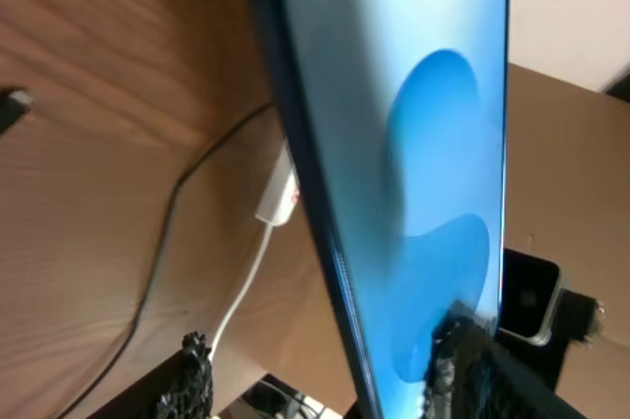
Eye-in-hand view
Exercise: find the lateral displacement from the fingertips to the phone at (386, 41). Answer in mm. Use signs: + is right. -> 8
Teleop question: on the wrist feed, do I drive up or down to aim at the phone at (386, 41)? -> up
Where along the depth axis is the phone at (386, 41), counting from the camera? Answer in mm. -> 77
